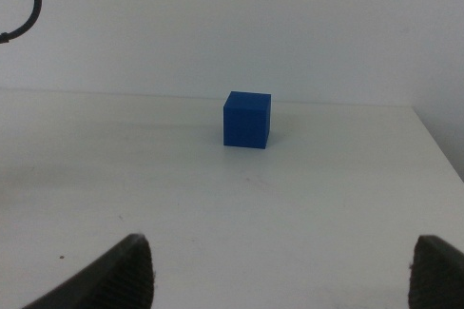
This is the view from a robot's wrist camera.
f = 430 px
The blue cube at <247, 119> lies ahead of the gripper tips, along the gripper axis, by 36.9cm.
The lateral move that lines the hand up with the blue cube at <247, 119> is 2.4cm left.
